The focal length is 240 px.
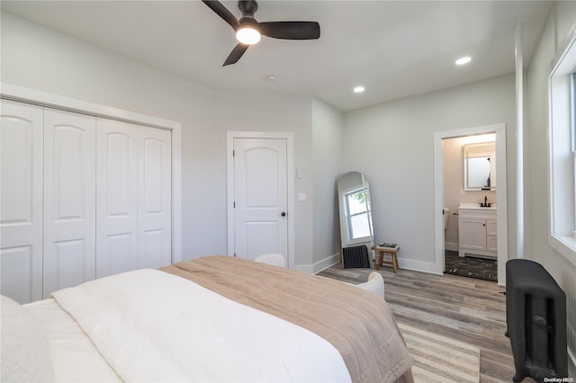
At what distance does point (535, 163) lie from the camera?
2.38 m

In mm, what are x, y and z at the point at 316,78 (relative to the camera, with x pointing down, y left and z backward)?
(-1427, -358, -3072)

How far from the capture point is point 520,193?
216 centimetres

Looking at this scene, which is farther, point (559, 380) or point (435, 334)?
point (435, 334)

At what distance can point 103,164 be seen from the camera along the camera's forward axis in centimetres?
240

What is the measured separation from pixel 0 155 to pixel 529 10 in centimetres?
431

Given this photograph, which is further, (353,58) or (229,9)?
(353,58)

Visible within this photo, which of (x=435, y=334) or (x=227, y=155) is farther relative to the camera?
(x=227, y=155)

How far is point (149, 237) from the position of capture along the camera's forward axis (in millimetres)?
2738

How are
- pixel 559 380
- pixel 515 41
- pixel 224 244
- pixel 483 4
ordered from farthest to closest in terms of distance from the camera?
pixel 224 244
pixel 515 41
pixel 483 4
pixel 559 380

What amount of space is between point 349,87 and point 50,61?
3.18 m

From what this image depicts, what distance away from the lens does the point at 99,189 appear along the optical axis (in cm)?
238

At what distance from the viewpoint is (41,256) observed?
2.07 meters

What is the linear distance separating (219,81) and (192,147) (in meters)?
0.92

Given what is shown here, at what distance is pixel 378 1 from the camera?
1.83 m

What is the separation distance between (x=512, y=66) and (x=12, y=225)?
5.15 m

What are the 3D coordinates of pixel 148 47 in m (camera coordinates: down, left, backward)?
(-1.41, 1.37, -2.37)

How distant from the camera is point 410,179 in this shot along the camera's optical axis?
147 inches

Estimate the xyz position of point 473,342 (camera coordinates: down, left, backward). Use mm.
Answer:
(1210, -1492, -1951)

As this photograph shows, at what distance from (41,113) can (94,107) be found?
381 mm

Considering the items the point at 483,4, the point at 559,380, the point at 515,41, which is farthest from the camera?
the point at 515,41

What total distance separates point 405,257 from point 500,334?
1740mm

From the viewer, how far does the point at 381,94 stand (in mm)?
3621
